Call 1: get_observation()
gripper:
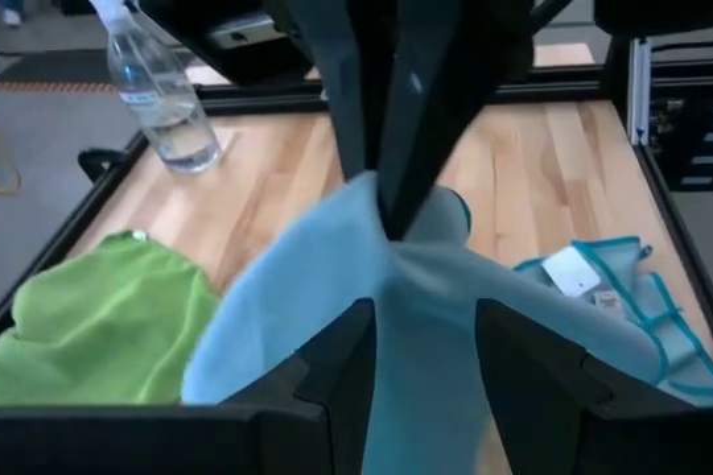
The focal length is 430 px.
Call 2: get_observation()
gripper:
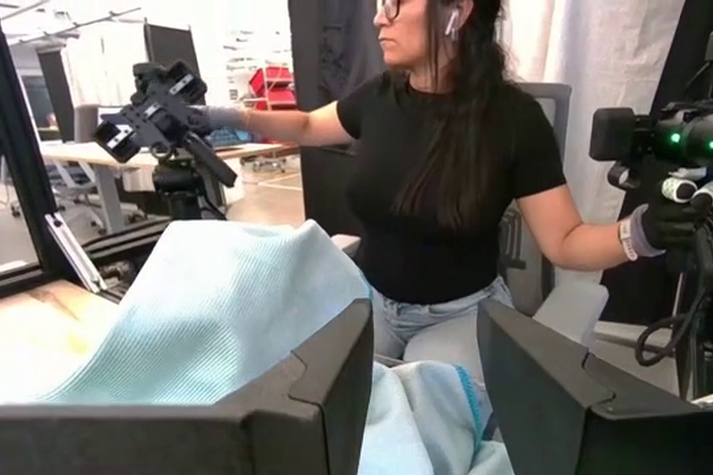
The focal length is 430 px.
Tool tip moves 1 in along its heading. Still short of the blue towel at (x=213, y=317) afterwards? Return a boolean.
True
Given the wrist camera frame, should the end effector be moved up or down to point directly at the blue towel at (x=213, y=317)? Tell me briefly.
Down in the wrist-cam view.
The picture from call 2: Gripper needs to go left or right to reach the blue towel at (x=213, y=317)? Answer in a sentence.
It's left for the blue towel at (x=213, y=317).
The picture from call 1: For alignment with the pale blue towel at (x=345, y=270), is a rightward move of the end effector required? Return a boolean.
False
